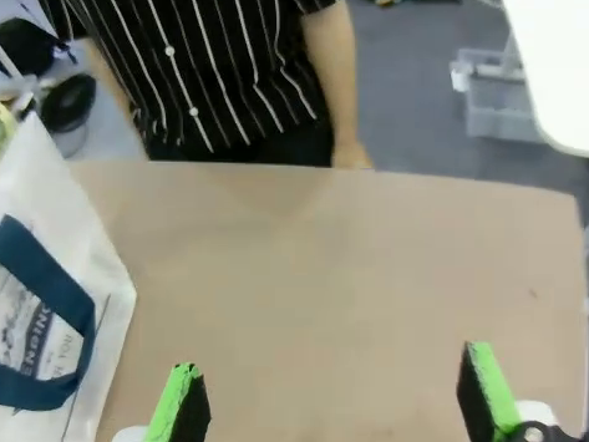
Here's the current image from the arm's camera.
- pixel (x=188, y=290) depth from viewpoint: 21.1 inches
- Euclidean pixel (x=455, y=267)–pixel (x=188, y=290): 12.5 inches
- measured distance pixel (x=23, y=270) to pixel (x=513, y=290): 20.0 inches
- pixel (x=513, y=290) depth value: 18.7 inches
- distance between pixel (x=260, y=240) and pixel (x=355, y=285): 5.2 inches
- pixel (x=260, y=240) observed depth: 22.0 inches
